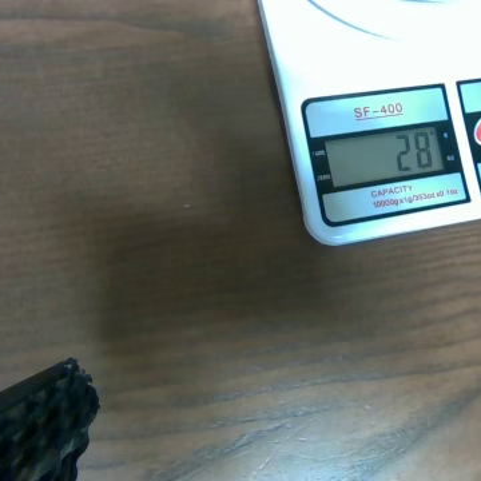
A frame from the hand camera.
**How wide do my fingers need to spread to hold the display @ (396, 154)? Use inches.**
0.8

